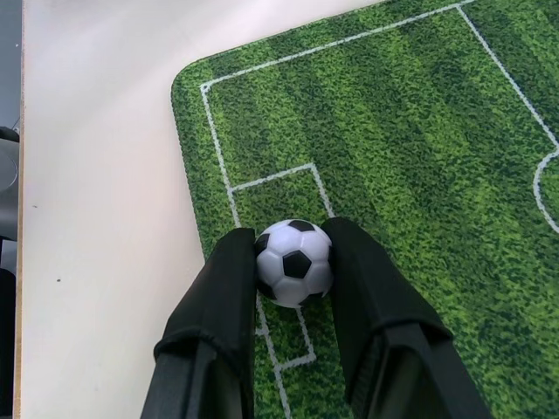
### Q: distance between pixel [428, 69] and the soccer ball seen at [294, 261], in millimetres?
96 mm

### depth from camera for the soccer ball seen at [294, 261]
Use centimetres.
8.2 cm

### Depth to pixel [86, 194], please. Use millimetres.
126 mm

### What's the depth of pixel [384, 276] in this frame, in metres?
0.068 m

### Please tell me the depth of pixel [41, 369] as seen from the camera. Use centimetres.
10.4 cm

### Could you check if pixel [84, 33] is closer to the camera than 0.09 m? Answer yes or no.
no

